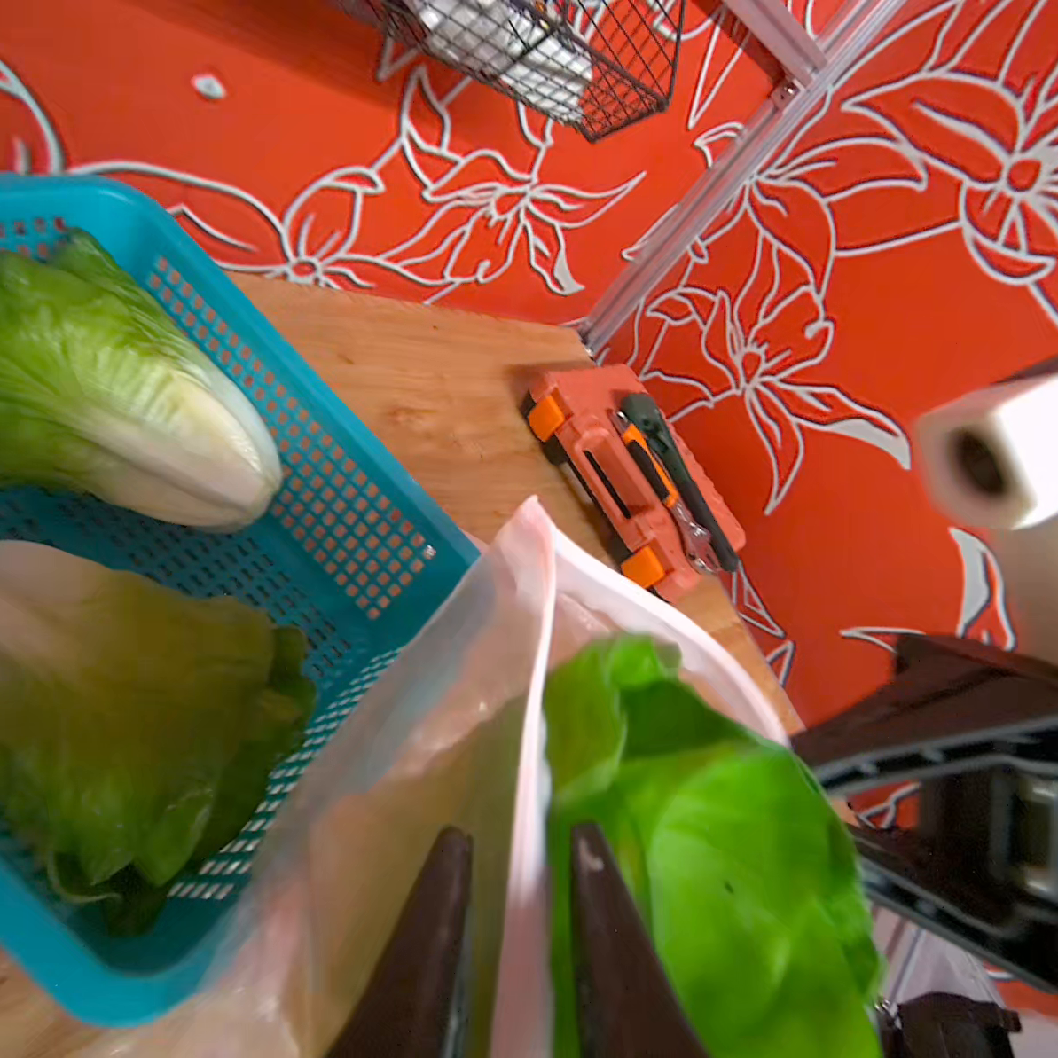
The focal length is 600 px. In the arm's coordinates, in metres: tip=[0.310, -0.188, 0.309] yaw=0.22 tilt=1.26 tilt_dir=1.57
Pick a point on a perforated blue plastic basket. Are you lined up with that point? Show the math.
Perforated blue plastic basket: at (362, 578)
Spot straight below the gripper: (517, 851)
Gap right in the image ≈ 0.039 m, ignoring height (the point only appears left of the landing spot because of the viewpoint)
Gap up in the image ≈ 0.220 m
Image right, in the arm's axes = (cos(yaw), sin(yaw)) = (cos(0.22), sin(0.22)) = (0.976, 0.218)
Image up, in the arm's axes = (-sin(yaw), cos(yaw)) = (-0.218, 0.976)
Move = gap right × image right + gap up × image up = 0.039 × (0.976, 0.218) + 0.220 × (-0.218, 0.976) = (-0.010, 0.223) m
Target = tip + move = (0.310, -0.188) + (-0.010, 0.223) = (0.300, 0.035) m
Length of the move = √((-0.010)² + 0.223²) = 0.223 m
Lined up (within 0.02 m)? 0.223 ≥ 0.02, so no
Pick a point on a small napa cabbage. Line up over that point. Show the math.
Small napa cabbage: at (49, 371)
Spot straight below the gripper: (517, 851)
Gap right in the image ≈ -0.160 m
Gap up in the image ≈ 0.239 m
Image right, in the arm's axes = (cos(yaw), sin(yaw)) = (cos(0.22), sin(0.22)) = (0.976, 0.218)
Image up, in the arm's axes = (-sin(yaw), cos(yaw)) = (-0.218, 0.976)
Move = gap right × image right + gap up × image up = -0.160 × (0.976, 0.218) + 0.239 × (-0.218, 0.976) = (-0.208, 0.198) m
Target = tip + move = (0.310, -0.188) + (-0.208, 0.198) = (0.102, 0.010) m
Length of the move = √((-0.208)² + 0.198²) = 0.287 m
Lined up to begin with (within 0.02 m)? 0.287 ≥ 0.02, so no
